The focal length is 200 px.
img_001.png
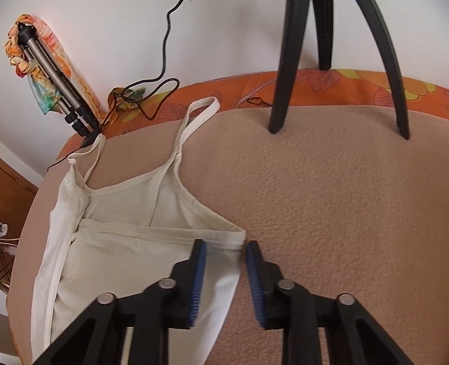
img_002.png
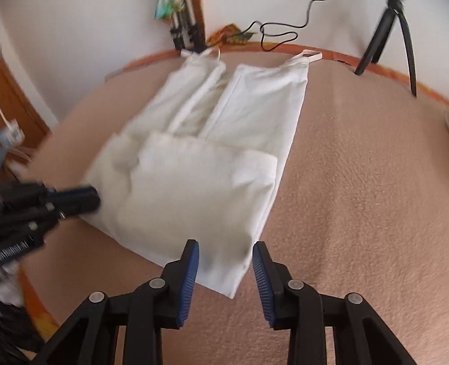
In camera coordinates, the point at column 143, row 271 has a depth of 14.1 cm.
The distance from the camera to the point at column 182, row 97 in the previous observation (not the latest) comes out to 28.5 cm.
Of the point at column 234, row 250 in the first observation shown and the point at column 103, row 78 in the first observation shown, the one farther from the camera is the point at column 103, row 78 in the first observation shown.
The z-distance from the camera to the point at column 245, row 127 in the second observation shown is 20.4 cm.
